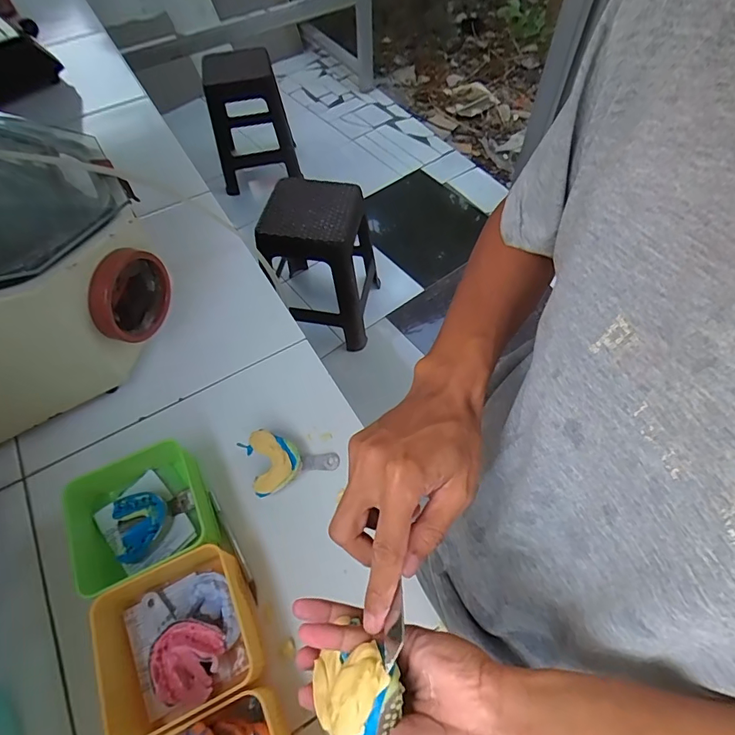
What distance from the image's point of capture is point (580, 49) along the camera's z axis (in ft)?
4.26

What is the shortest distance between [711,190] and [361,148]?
2.30m

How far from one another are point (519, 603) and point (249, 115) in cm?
234.3

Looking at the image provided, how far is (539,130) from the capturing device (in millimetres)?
1426

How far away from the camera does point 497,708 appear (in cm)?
20.9

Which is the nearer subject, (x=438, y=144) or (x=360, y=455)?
(x=360, y=455)

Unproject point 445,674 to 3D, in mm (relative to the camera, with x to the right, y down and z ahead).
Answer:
(39, 154, 225)

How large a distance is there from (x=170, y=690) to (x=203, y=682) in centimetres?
2.9

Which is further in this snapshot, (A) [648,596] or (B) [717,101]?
(A) [648,596]

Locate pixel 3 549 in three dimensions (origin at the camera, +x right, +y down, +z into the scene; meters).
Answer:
(-0.432, 0.216, 0.533)

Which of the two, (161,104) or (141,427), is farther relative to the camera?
(161,104)

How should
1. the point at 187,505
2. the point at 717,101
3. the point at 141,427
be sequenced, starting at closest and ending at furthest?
the point at 717,101, the point at 187,505, the point at 141,427

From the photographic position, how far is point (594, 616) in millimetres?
256

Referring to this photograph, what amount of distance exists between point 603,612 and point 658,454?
11.2cm

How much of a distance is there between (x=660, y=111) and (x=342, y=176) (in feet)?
6.89

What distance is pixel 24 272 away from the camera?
1.507ft

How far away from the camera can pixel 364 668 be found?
23.3cm

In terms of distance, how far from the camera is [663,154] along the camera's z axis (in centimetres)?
19.2

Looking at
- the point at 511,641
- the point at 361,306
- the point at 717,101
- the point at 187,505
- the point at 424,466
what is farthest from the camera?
the point at 361,306

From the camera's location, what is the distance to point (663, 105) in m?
0.20

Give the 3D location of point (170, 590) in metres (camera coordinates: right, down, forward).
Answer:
(-0.210, 0.237, 0.478)

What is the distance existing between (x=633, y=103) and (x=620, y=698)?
0.969 ft

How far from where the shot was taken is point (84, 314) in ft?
1.72
